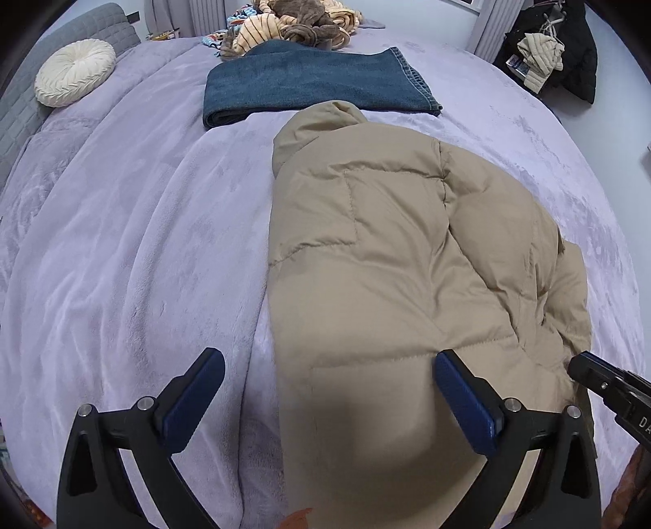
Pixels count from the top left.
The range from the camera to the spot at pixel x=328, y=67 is 35.9 cm.
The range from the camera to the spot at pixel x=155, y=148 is 26.9 cm.
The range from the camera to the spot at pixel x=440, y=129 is 34.1 cm.
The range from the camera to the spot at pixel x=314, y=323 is 12.8 cm.
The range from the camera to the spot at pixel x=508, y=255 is 12.5 cm.
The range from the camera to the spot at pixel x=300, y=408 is 12.0 cm.
